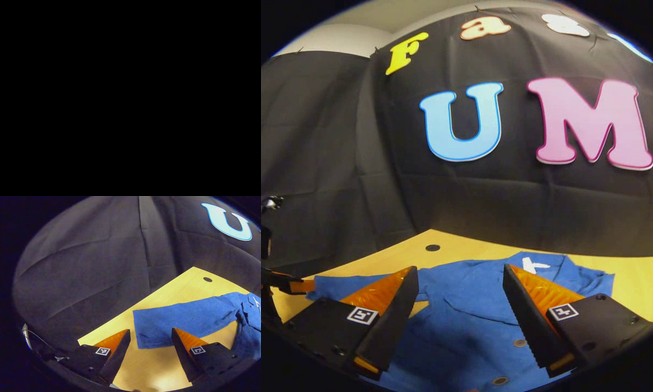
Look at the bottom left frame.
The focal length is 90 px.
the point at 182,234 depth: 0.398 m
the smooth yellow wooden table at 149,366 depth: 0.140 m
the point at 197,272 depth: 0.437 m
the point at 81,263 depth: 0.462 m
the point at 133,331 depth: 0.226 m
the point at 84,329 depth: 0.627 m
